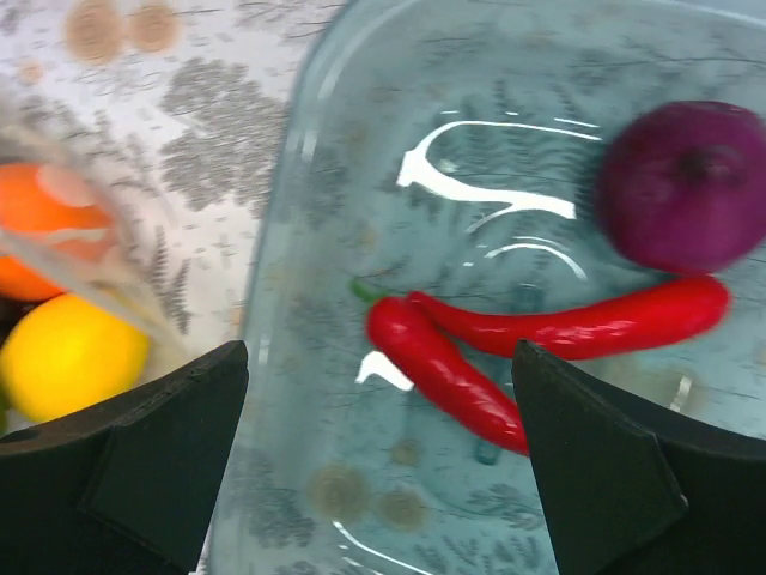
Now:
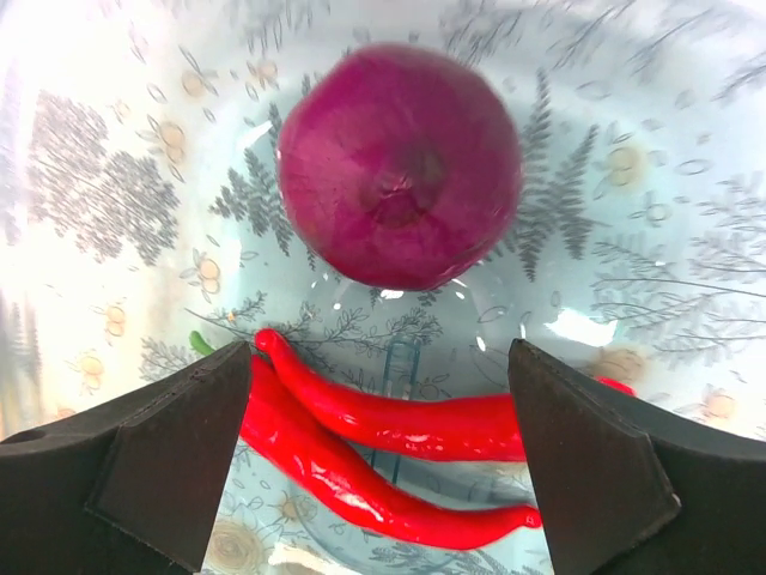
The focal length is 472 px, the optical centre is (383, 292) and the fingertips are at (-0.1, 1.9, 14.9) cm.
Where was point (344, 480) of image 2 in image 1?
[483, 392]
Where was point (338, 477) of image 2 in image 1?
[479, 389]
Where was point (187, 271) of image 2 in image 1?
[346, 236]
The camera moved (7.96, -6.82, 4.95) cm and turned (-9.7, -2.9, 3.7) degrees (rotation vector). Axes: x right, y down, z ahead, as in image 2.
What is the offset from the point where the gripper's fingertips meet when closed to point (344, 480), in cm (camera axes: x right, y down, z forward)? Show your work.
Same point in image 1: (483, 392)
Lens distortion: small
Corrected for the turn = (483, 392) rotated by (9.7, 2.9, -3.7) degrees = (510, 304)
Shift in y = 304 − 480 = -176 px
Pixels from centre = 304 − 292 = 12 px
Depth = (focal length × move down − pixels from centre × move ahead) / shift = (472 × (-6.82) − 12 × 4.95) / (-176) = (-3219.04 − 59.4) / (-176) = -3278.44 / (-176) = 18.6 cm
Right of the camera = (x − centre x) × depth / focal length = (344 − 383) × 18.6 / 472 = -1.5 cm
Down from the camera = (y − centre y) × depth / focal length = (480 − 292) × 18.6 / 472 = 7.4 cm
From the fingertips = (right, down, depth) − fingertips = (-1.5, 7.4, 18.6) − (-0.1, 1.9, 14.9) = (-1.4, 5.5, 3.7) cm
Would closing now pinch that exact spot? no
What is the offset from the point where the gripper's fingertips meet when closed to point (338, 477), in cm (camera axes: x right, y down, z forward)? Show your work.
Same point in image 1: (479, 389)
Lens distortion: small
Corrected for the turn = (479, 389) rotated by (9.7, 2.9, -3.7) degrees = (506, 301)
Shift in y = 301 − 477 = -176 px
Pixels from centre = 301 − 292 = 9 px
Depth = (focal length × move down − pixels from centre × move ahead) / shift = (472 × (-6.82) − 9 × 4.95) / (-176) = (-3219.04 − 44.55) / (-176) = -3263.59 / (-176) = 18.5 cm
Right of the camera = (x − centre x) × depth / focal length = (338 − 383) × 18.5 / 472 = -1.8 cm
Down from the camera = (y − centre y) × depth / focal length = (477 − 292) × 18.5 / 472 = 7.3 cm
From the fingertips = (right, down, depth) − fingertips = (-1.8, 7.3, 18.5) − (-0.1, 1.9, 14.9) = (-1.7, 5.4, 3.6) cm
Would closing now pinch that exact spot? no
